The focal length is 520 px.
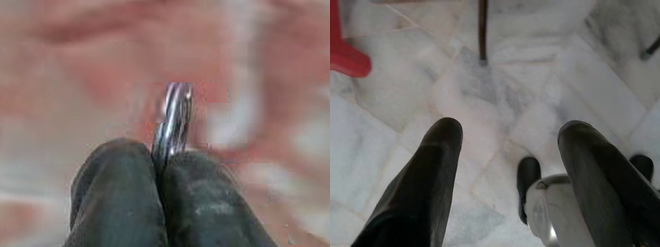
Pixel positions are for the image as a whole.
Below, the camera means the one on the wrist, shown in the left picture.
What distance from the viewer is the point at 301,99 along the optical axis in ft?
0.827

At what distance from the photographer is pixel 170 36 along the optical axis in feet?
0.712

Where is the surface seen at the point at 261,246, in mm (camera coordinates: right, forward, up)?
(12, 66, -16)

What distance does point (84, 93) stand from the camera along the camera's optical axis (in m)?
0.213

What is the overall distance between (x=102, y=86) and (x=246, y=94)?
0.224 ft

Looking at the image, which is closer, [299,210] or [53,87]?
[53,87]

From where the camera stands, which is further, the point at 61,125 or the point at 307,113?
the point at 307,113

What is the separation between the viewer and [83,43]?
205mm

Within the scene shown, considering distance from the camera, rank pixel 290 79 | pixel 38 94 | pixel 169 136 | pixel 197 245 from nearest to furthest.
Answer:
pixel 197 245 < pixel 169 136 < pixel 38 94 < pixel 290 79

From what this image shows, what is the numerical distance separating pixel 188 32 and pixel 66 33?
51 mm

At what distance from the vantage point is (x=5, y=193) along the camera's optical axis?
8.58 inches

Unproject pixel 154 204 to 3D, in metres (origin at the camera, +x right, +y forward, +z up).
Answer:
(-0.002, 0.071, -0.011)

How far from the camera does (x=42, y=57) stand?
20.2cm

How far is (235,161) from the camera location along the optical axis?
0.253 metres

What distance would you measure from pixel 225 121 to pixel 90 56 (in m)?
0.072

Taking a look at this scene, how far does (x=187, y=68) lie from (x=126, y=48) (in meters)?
0.029

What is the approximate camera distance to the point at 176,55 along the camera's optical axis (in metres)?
0.221

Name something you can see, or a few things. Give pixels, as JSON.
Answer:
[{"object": "key ring", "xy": [173, 121]}]
